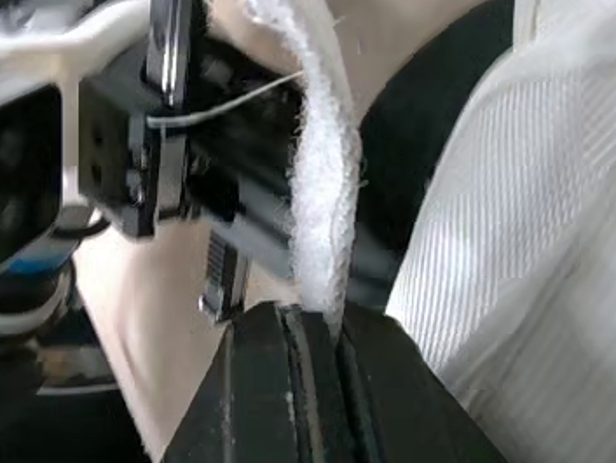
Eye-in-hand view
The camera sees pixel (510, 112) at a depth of ten centimetres.
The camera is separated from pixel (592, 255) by eight centimetres.
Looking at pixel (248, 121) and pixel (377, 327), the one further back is pixel (248, 121).
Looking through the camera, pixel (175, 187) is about seventeen centimetres away.
